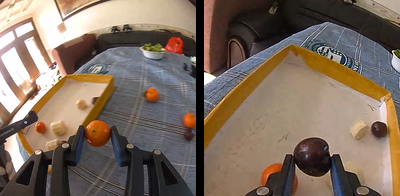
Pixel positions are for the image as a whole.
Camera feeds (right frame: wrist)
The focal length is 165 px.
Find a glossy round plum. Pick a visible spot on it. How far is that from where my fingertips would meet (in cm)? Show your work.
Where the fingertips would meet: at (312, 159), depth: about 13.1 cm
Glossy round plum: at (312, 160), depth: about 10.7 cm
Forward = object depth - fingertip depth = 10.7 - 13.1 = -2.4 cm
Right of the fingertips: about 0.0 cm
Down from the fingertips: about -0.5 cm
Total distance = sqrt(forward^2 + right^2 + down^2) = sqrt((-2.4)^2 + 0.0^2 + (-0.5)^2) = 2.5 cm
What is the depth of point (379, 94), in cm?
32.3
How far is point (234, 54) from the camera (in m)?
1.22
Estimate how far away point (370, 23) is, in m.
1.30
